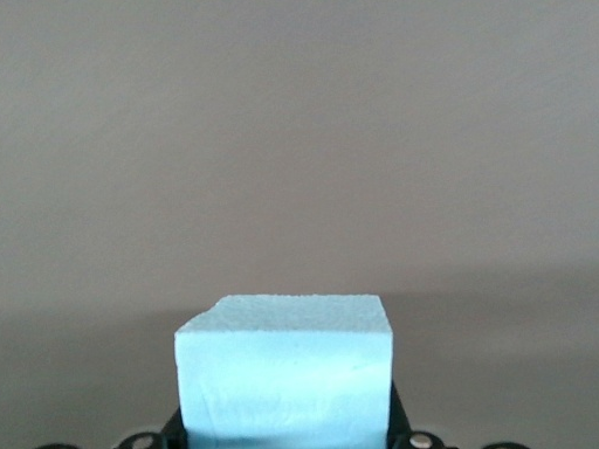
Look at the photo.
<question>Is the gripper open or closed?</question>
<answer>Open, around the block</answer>
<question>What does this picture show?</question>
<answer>A pale blue, foam-like block sits at the bottom of the view with black gripper parts on either side, against a plain grey-brown surface.</answer>
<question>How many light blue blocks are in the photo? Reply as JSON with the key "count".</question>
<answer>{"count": 1}</answer>
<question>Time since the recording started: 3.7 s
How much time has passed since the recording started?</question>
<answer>3.7 s</answer>
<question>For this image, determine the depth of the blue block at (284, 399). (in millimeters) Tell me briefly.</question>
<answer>Looks like 112 millimetres.</answer>
